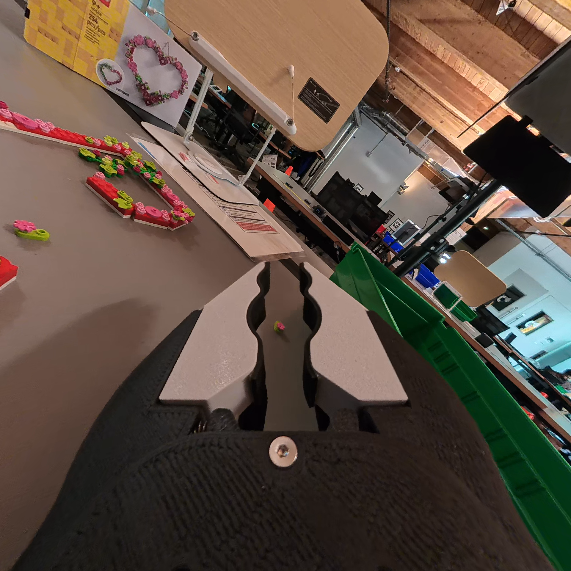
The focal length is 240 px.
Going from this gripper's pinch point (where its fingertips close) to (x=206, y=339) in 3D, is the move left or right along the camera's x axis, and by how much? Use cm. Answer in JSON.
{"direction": "left", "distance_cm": 2.7}

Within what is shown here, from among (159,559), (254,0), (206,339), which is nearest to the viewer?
(159,559)

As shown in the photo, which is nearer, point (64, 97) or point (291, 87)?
point (64, 97)

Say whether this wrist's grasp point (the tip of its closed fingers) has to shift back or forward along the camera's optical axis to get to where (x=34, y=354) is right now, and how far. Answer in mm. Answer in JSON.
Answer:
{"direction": "back", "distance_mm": 34}

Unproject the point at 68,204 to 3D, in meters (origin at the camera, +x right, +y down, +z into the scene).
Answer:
(-0.181, -0.068, 0.200)

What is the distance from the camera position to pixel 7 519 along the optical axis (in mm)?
84

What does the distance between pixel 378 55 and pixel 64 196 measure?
1.727ft

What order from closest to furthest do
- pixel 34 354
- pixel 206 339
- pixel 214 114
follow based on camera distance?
pixel 206 339, pixel 34 354, pixel 214 114

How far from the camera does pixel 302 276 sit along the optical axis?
0.409ft

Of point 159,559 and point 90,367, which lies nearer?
point 159,559

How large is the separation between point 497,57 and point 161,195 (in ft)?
16.033

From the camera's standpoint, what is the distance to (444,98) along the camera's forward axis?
14.162ft

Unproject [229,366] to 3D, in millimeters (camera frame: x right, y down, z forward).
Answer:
(-17, 25, 73)

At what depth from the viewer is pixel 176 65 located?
1.591 ft

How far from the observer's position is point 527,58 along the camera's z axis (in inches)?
117.16

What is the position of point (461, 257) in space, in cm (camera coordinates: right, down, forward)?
(108.7, -17.5, 148.0)

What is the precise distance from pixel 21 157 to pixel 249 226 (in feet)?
0.869

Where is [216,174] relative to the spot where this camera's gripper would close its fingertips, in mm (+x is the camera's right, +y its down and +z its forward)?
(-138, -211, 331)

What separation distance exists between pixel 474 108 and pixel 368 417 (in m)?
6.131

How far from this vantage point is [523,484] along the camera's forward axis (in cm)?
22.0

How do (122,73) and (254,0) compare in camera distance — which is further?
(122,73)

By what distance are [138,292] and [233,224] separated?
224 mm

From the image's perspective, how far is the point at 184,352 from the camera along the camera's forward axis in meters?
0.078

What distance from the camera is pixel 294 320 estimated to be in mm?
296

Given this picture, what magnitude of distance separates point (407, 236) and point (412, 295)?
3.227 metres

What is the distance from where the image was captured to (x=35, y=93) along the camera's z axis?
29.0 centimetres

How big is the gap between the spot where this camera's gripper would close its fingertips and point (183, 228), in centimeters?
18.8
